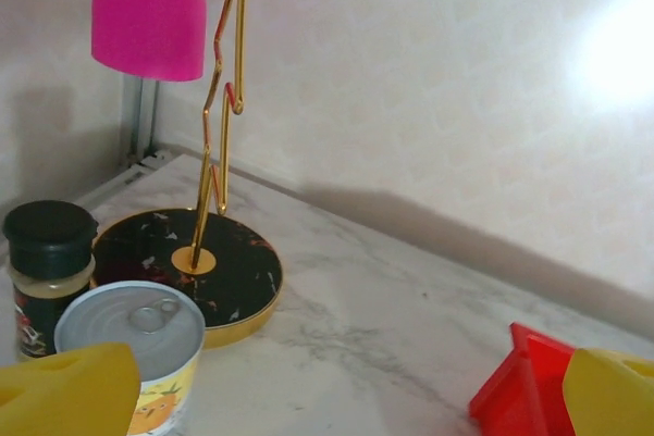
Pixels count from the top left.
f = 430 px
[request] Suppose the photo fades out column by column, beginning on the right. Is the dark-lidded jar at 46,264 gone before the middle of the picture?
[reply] no
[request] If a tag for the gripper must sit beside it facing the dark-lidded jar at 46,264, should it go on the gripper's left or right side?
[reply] left
